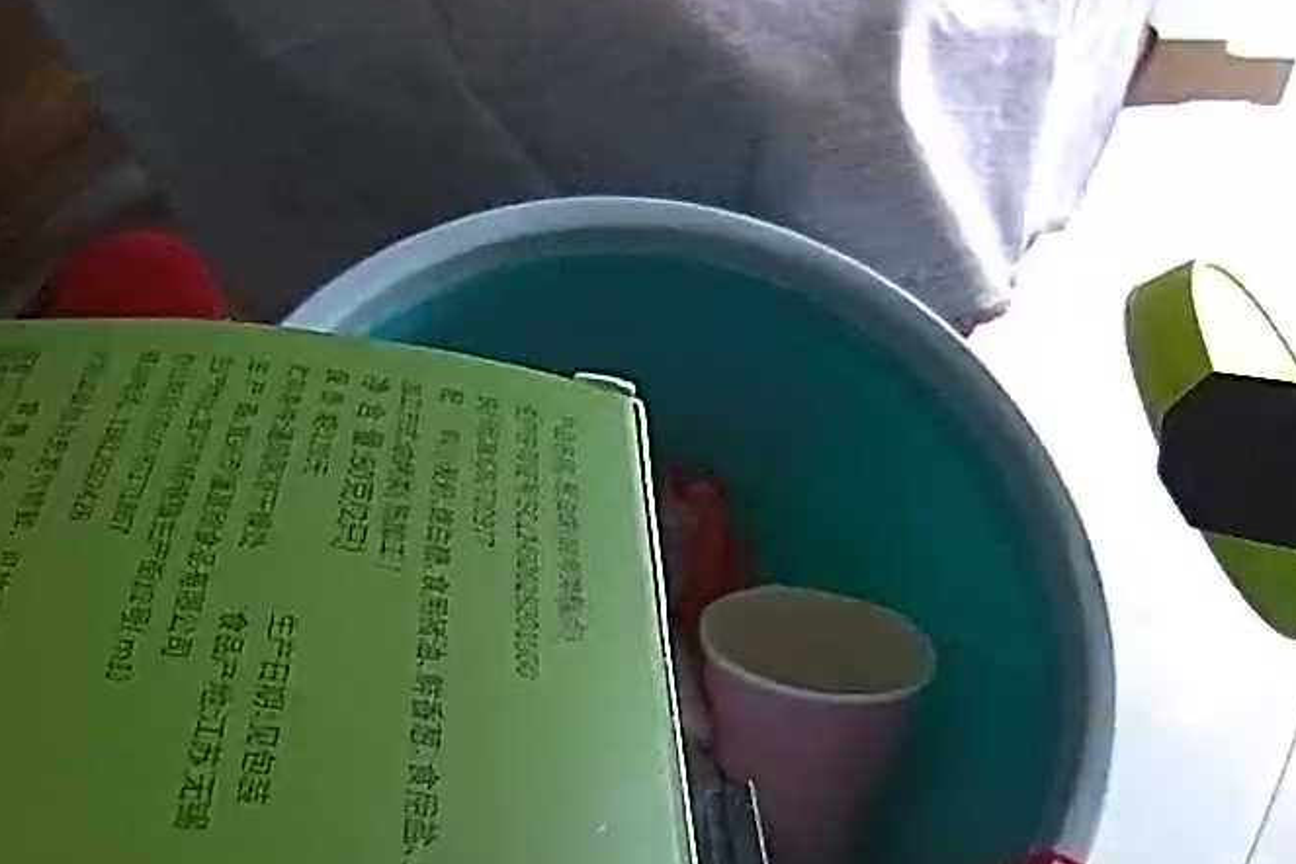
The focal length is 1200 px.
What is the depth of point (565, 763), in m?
0.10
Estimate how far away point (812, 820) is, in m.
0.35
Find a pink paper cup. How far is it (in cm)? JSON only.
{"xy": [818, 681], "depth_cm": 35.8}
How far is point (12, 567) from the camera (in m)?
0.10
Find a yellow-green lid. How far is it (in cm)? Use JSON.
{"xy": [1197, 329], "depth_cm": 13.9}
